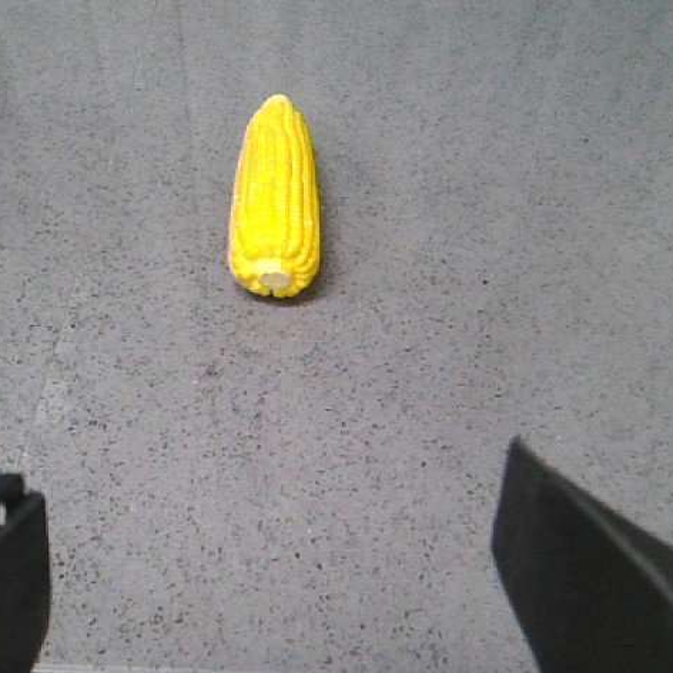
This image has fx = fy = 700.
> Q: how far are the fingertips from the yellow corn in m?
0.273 meters.
